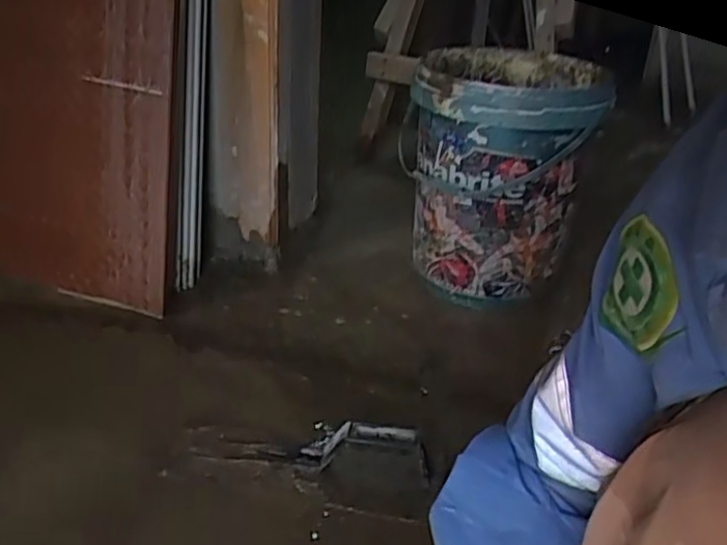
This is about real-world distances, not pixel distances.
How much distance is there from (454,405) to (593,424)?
1.876 feet

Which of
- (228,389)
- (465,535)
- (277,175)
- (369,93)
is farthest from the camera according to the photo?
(369,93)

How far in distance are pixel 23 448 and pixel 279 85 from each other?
63.9cm

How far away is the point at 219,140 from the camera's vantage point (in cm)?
111.9

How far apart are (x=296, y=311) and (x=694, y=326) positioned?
0.857m

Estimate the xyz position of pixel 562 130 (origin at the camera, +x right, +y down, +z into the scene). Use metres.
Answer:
(0.277, -0.198, 0.980)

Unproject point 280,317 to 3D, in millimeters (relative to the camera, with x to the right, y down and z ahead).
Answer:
(-127, 69, 1083)

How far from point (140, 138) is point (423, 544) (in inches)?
25.88

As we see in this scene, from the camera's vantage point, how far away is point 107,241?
1052mm

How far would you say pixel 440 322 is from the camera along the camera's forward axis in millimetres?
1107

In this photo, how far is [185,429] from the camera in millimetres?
791

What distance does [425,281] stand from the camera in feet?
3.875

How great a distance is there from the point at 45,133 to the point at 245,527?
69.8cm

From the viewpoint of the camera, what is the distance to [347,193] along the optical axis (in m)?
1.502

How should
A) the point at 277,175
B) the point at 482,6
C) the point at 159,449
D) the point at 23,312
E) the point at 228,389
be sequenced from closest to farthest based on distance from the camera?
the point at 159,449, the point at 228,389, the point at 23,312, the point at 277,175, the point at 482,6

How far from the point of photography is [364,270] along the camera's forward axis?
1283 millimetres

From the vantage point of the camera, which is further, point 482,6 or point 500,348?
point 482,6

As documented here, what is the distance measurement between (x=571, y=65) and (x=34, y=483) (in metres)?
0.966

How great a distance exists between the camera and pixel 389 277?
1302 mm

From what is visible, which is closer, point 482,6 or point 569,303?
point 569,303

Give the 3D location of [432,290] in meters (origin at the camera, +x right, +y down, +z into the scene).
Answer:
(0.115, 0.030, 1.166)

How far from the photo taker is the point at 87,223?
106.8cm

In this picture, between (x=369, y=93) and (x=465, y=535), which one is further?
(x=369, y=93)
